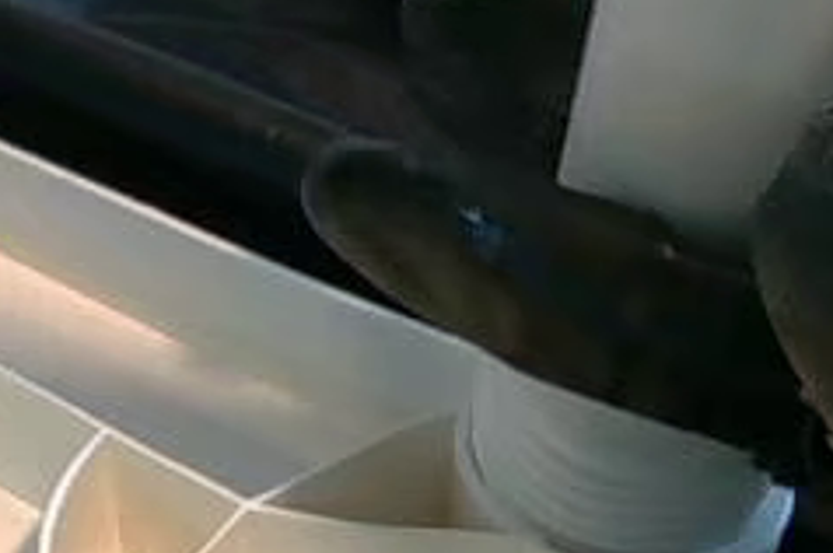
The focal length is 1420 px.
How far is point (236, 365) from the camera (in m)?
0.27
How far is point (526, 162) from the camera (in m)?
0.19
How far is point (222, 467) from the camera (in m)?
0.25
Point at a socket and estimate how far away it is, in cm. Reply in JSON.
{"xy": [624, 484], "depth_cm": 19.6}
